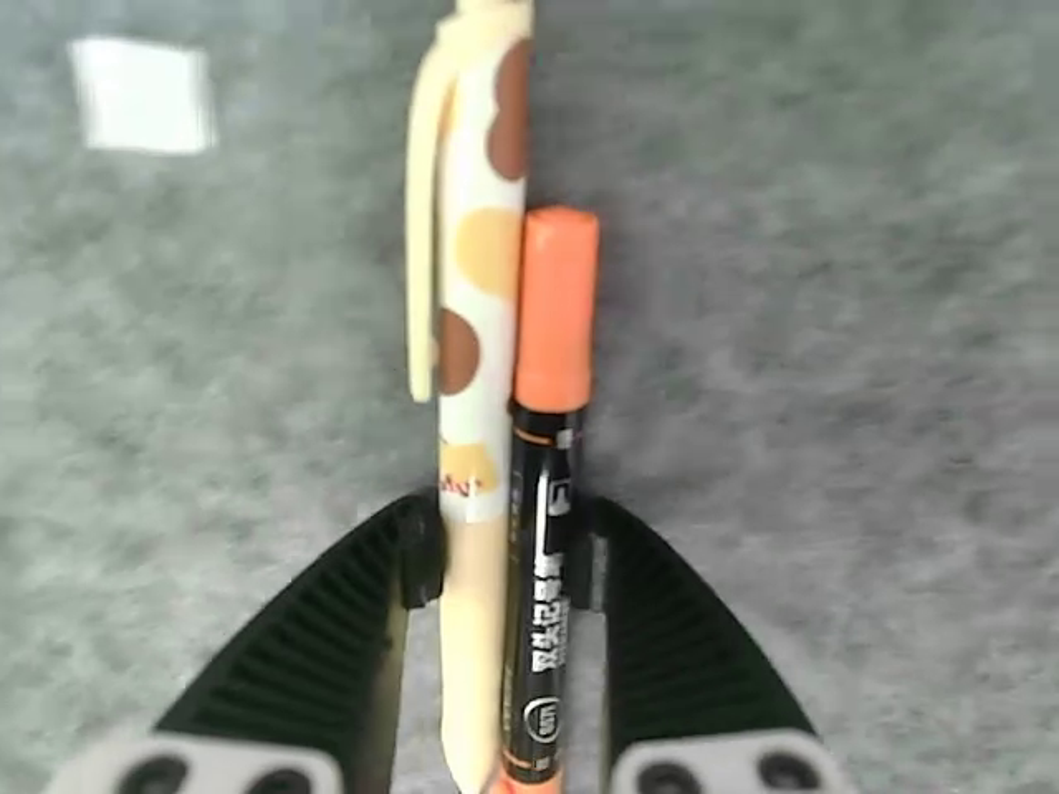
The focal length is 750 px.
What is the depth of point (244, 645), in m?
0.093
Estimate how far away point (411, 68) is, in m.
0.123
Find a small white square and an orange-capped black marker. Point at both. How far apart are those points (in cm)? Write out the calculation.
Small white square: at (141, 93), depth ≈ 12.7 cm
Orange-capped black marker: at (550, 416), depth ≈ 11.9 cm
Offset in the image plane ≈ 8.7 cm
Depth offset = 12.7 - 11.9 = 0.8 cm
Straight-line distance = sqrt(offset in the image plane^2 + depth offset^2) = sqrt(8.7^2 + 0.8^2) = 8.7 cm
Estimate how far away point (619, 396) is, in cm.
14.5
